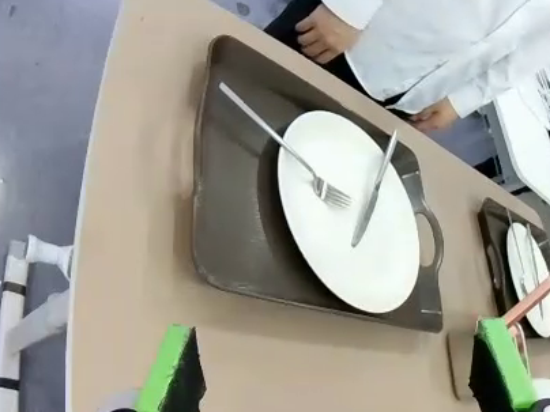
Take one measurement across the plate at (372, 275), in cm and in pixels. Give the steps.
Actual size ≈ 25.2 cm
Edges: (307, 114), (390, 311)
Apparent size = √((390 − 307)² + (311 − 114)²) = 214 px
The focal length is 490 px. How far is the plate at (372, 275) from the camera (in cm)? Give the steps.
Depth = focal length × actual size / apparent size = 490 × 25.2 / 214 = 57.7 cm
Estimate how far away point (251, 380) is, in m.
0.41
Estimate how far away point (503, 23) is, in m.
0.83
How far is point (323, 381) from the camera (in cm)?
47.6
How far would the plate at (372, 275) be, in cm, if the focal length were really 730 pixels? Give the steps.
Depth = focal length × actual size / apparent size = 730 × 25.2 / 214 = 86.0 cm
